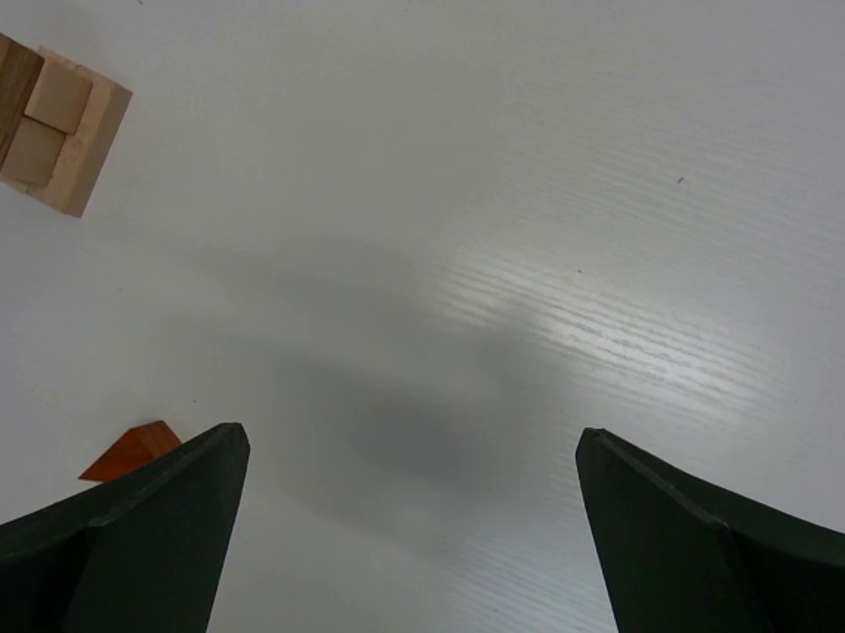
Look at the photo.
my fingertips and the part-built wood block tower: how far apart in cm?
Approximately 26.5 cm.
